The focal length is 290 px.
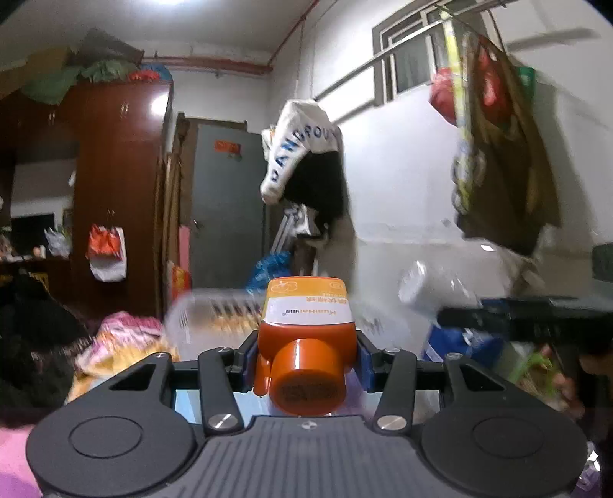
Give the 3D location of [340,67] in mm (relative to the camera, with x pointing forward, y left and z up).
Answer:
(1490, -219, 1316)

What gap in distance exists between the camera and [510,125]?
0.534m

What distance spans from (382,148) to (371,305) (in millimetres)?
751

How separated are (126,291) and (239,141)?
176.1cm

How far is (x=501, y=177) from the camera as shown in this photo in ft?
1.754

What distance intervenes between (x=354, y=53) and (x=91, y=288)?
8.547 feet

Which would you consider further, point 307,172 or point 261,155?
point 261,155

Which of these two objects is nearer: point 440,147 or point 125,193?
point 440,147

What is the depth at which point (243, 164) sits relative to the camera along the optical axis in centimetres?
263.9

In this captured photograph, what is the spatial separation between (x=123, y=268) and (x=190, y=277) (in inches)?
27.99

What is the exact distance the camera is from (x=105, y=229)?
187.6cm

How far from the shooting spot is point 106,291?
1956mm

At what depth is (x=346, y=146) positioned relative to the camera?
1.491 m

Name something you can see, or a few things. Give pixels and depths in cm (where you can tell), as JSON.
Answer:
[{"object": "orange bottle", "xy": [305, 337]}, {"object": "white slotted basket", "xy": [215, 310], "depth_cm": 41.4}, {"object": "roll", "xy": [429, 287], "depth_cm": 22.9}, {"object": "grey door", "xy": [226, 207], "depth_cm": 263.8}]

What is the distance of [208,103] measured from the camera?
8.384ft

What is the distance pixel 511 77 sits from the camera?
51.2 cm

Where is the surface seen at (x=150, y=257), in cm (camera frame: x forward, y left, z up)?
(211.1, 129.0, 12.2)

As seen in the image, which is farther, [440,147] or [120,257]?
[120,257]
